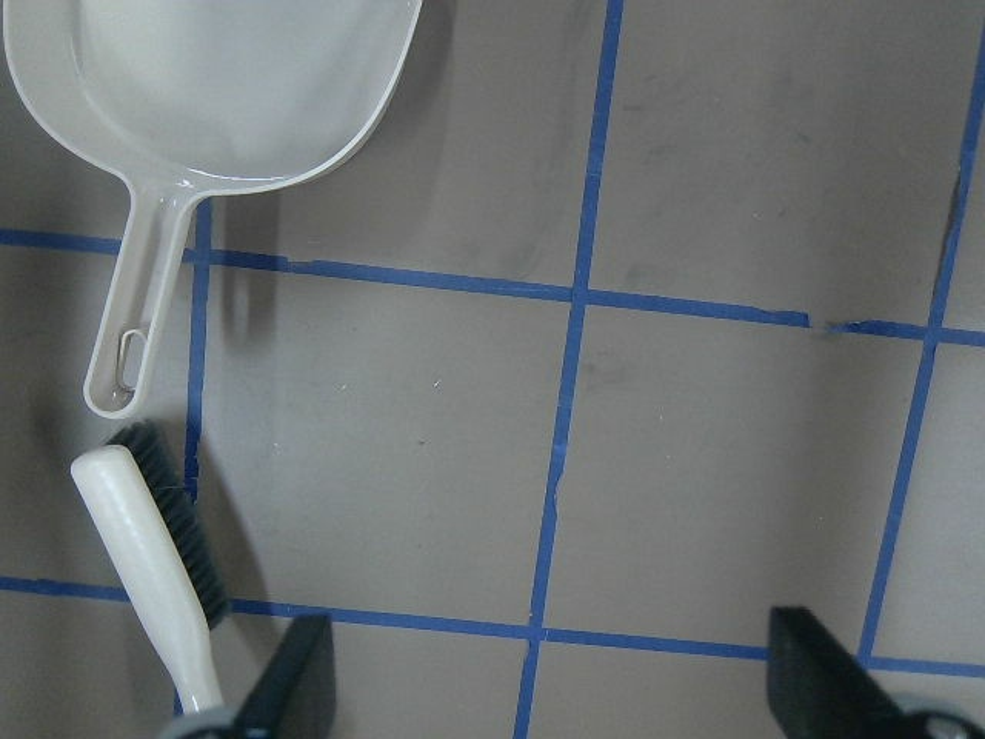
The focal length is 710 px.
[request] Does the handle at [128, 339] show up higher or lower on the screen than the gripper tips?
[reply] Higher
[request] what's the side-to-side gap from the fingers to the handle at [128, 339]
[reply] Left: 21.2 centimetres
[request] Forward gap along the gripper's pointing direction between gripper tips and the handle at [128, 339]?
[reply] 23.2 centimetres
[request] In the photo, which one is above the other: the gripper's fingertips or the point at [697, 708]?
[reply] The gripper's fingertips
